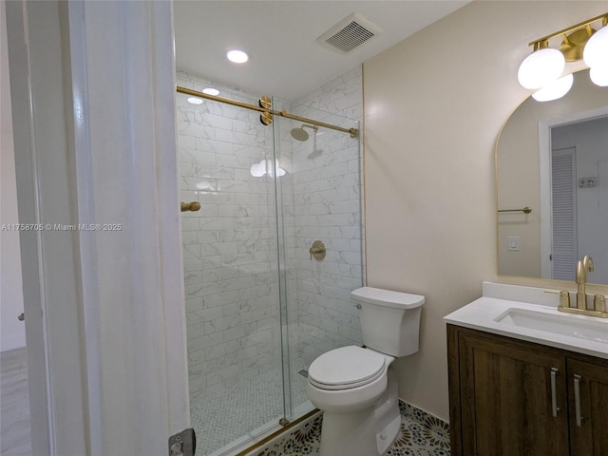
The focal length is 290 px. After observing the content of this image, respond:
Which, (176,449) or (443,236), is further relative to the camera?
(443,236)

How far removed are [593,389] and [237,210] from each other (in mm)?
2168

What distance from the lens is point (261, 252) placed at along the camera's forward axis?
2311 millimetres

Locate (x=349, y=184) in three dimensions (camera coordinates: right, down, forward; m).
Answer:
(0.36, -0.35, 2.31)

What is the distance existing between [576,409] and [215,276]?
2099 millimetres

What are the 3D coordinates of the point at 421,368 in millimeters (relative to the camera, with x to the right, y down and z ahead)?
(783, 935, 1910)

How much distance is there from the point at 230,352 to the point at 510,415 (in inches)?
73.1

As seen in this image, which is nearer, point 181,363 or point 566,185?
point 181,363

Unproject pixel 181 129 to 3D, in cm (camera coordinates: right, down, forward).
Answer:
(-91, -73, 213)

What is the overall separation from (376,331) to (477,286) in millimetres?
669

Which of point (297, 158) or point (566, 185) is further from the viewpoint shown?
point (297, 158)

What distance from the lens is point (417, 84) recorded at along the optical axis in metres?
1.89

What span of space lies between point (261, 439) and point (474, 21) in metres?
2.70

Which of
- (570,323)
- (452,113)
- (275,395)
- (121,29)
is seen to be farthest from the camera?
(275,395)

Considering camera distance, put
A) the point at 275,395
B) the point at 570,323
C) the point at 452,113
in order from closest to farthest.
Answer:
1. the point at 570,323
2. the point at 452,113
3. the point at 275,395

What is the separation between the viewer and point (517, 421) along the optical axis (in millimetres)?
1137

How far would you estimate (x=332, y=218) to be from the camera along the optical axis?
2.38 meters

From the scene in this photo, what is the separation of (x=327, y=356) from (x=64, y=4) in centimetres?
182

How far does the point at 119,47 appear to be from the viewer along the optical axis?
0.36 m

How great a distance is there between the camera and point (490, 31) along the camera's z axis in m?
1.57

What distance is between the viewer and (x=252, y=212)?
7.73 ft

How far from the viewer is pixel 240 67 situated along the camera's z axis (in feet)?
7.23

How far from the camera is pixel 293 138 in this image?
7.34 feet
